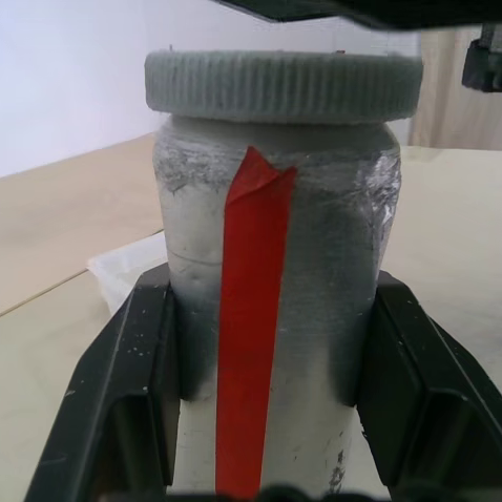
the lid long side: 0.044 m
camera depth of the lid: 0.058 m
